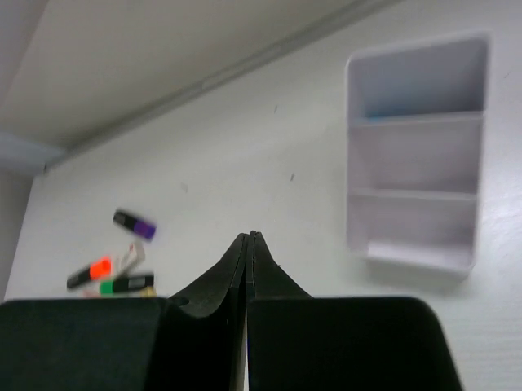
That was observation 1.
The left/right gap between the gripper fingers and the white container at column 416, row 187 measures 15 centimeters right.
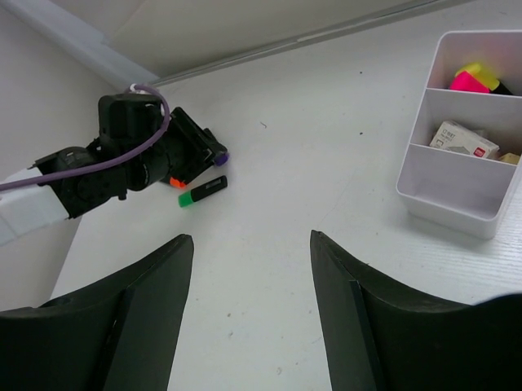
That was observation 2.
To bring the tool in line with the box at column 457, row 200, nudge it right.
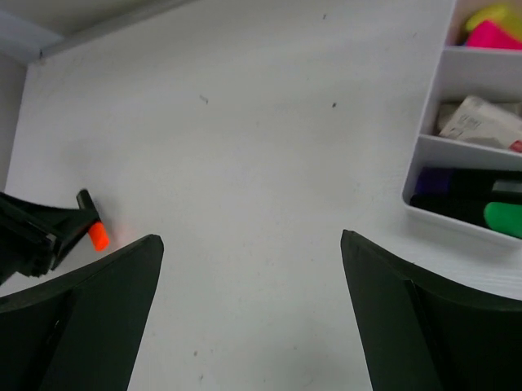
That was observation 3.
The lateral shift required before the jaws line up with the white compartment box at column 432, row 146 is 12 centimeters right.
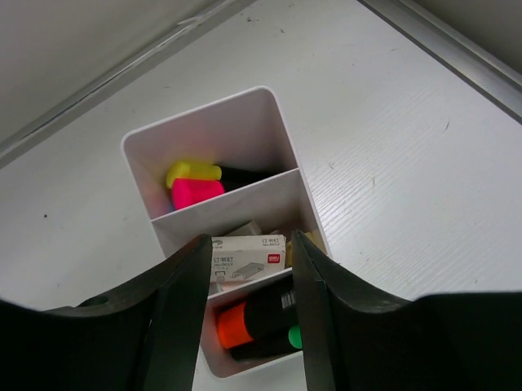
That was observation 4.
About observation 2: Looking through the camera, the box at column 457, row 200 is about 36 centimeters away.
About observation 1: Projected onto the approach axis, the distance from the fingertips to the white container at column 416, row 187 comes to 12 centimeters.
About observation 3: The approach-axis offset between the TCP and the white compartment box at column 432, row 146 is 9 centimeters.
